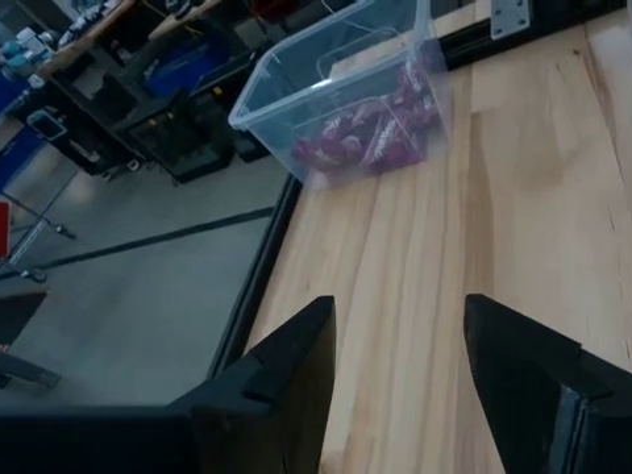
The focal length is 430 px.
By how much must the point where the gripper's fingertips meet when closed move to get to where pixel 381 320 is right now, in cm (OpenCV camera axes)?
(4.2, 6.0, 29.5)

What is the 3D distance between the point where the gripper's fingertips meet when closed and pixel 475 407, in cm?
24.5

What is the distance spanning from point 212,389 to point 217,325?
196.1cm

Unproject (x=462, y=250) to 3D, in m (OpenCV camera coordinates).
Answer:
(0.142, 0.013, 0.399)

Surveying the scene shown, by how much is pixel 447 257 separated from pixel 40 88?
386.4 cm

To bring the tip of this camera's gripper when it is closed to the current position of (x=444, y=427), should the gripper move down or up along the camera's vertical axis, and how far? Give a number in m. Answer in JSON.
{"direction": "down", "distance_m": 0.123}

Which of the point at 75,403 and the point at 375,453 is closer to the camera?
the point at 375,453

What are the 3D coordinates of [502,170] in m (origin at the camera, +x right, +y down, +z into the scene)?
(0.196, -0.070, 0.432)

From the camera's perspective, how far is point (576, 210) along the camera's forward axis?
356 mm

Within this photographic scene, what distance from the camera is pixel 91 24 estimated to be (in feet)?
10.386

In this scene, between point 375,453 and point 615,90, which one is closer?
point 375,453

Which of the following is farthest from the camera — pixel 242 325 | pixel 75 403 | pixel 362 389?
pixel 75 403

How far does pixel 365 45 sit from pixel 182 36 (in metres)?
3.005

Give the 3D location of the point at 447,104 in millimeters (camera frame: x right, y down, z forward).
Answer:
(159, -160, 505)

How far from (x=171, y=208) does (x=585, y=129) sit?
2.864 metres

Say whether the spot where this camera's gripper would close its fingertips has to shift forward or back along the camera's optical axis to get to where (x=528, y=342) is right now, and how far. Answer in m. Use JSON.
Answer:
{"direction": "back", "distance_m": 0.035}

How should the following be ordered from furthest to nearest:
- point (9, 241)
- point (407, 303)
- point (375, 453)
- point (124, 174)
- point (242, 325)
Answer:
point (124, 174) > point (9, 241) > point (242, 325) > point (407, 303) > point (375, 453)

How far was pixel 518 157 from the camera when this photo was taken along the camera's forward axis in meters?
0.430

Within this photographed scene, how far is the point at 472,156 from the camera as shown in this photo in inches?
18.52

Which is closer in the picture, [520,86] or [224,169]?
[520,86]

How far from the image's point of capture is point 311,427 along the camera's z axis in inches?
3.06

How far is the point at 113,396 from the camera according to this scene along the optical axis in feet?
6.670

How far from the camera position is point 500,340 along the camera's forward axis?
7.9cm

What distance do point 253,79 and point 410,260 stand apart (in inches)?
12.83

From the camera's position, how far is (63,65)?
10.402 feet

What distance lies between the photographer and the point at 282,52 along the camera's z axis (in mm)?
608

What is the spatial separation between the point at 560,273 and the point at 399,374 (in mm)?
158
